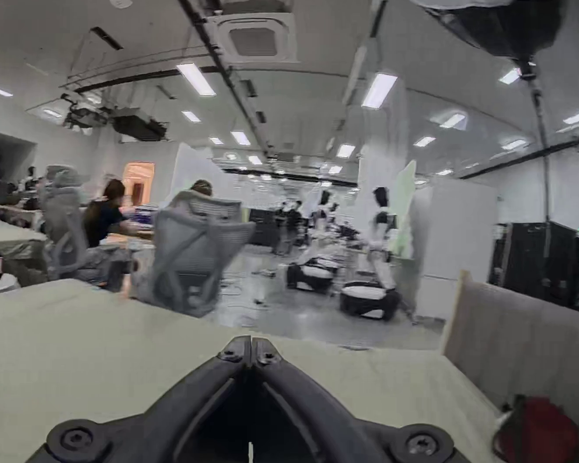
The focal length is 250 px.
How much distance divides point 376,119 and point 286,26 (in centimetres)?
397.4

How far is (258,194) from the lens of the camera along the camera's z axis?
7.829 metres

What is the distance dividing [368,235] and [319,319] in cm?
105.9

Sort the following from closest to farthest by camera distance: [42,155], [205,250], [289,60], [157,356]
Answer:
[157,356] < [205,250] < [289,60] < [42,155]

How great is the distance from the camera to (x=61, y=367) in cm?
40.1

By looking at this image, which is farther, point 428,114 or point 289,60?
point 428,114

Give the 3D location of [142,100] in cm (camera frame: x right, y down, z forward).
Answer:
(-432.5, -402.4, 595.4)

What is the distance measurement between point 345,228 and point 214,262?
1.855 meters

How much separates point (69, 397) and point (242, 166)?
25.890 feet

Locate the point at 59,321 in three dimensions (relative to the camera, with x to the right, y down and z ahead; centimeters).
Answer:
(-81.5, 33.7, 59.6)

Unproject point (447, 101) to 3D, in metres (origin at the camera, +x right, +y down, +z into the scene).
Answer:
(4.553, -3.568, 5.550)

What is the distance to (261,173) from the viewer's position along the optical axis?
7.827 m

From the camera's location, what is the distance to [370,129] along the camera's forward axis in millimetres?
5648

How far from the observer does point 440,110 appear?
5706 mm

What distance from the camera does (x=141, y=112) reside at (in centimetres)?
518.3

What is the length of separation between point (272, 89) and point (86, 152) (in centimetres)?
573.4

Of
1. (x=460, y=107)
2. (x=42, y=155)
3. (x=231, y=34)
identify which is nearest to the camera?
(x=231, y=34)

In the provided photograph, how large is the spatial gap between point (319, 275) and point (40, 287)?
3.279 metres

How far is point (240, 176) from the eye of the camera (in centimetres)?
773.9

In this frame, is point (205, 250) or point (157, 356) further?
point (205, 250)

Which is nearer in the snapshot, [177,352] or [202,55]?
[177,352]

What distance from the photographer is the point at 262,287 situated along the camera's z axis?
3.452m

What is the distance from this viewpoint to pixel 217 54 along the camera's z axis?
3.317 metres
